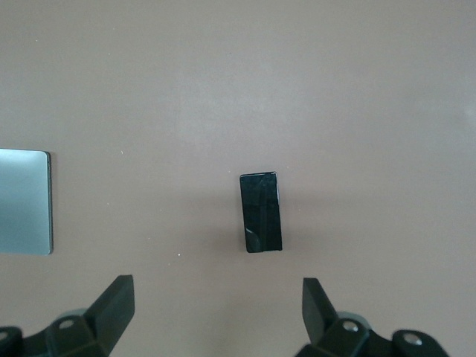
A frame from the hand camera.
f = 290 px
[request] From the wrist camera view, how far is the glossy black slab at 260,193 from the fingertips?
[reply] 39.6 cm
